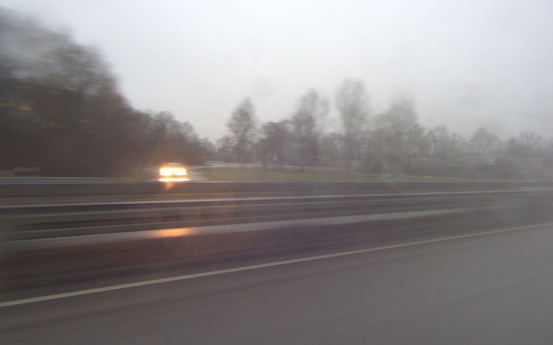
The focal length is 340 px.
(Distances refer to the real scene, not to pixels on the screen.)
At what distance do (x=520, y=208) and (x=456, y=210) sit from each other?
266 centimetres

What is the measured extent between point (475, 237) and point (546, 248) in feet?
4.09

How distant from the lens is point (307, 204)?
6.95 meters

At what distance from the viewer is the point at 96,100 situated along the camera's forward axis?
1350 inches

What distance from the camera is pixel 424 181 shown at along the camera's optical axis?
928 cm

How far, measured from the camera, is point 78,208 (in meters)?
5.40

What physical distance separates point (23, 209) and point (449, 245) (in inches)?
294

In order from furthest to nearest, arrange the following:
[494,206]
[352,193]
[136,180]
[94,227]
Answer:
1. [494,206]
2. [352,193]
3. [136,180]
4. [94,227]

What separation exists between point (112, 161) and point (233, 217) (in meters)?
32.1

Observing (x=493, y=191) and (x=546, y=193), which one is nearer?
(x=493, y=191)

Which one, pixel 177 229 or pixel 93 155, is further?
pixel 93 155

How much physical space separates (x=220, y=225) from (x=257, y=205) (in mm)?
830

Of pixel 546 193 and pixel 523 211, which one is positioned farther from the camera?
pixel 546 193

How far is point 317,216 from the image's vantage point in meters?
7.07

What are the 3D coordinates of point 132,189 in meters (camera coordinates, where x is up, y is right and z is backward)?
(-0.25, -2.27, -5.35)

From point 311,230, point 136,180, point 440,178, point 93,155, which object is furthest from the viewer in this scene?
point 93,155

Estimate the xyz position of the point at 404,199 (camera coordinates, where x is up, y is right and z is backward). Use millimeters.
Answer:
(-635, 3180, -8503)

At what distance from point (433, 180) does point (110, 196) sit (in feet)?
26.7

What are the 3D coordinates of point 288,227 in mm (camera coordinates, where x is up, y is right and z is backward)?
(-1192, 258, -7761)

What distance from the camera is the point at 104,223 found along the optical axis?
5048 mm

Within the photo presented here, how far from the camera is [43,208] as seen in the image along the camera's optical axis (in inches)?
205

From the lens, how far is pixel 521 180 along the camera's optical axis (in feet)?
39.4

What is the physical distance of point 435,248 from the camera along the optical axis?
649 centimetres
